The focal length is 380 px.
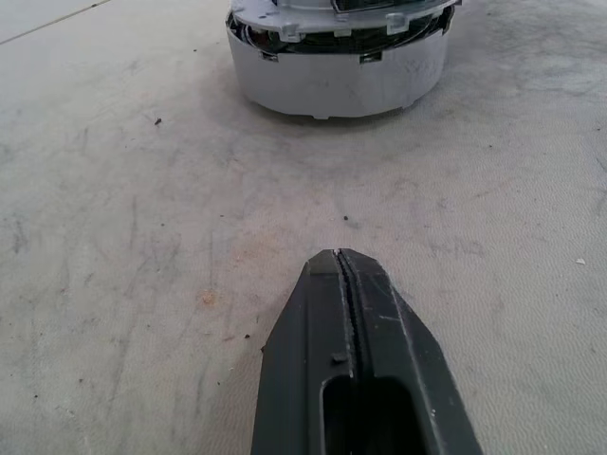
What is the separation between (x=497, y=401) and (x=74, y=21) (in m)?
0.283

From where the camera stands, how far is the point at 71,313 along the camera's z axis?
9.2cm

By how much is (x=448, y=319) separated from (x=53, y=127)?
158 mm

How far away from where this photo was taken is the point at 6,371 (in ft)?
0.271

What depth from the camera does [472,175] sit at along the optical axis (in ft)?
0.374

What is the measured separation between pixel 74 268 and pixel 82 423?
0.043 m

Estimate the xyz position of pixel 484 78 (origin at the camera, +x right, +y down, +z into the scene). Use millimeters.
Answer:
(73, -62, 151)

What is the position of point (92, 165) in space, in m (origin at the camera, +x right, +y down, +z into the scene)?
(-0.074, -0.023, 0.129)

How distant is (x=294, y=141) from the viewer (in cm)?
13.1

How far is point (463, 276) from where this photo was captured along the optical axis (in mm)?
92

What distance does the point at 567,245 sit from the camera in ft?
0.315

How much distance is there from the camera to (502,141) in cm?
12.4

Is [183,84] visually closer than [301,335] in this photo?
No

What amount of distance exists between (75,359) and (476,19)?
0.720 feet

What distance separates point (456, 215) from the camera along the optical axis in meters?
0.105

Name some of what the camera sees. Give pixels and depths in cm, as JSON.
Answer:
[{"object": "motor housing", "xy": [338, 75], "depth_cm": 12.1}]

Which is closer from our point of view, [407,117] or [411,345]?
[411,345]

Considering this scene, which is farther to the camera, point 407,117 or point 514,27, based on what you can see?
point 514,27
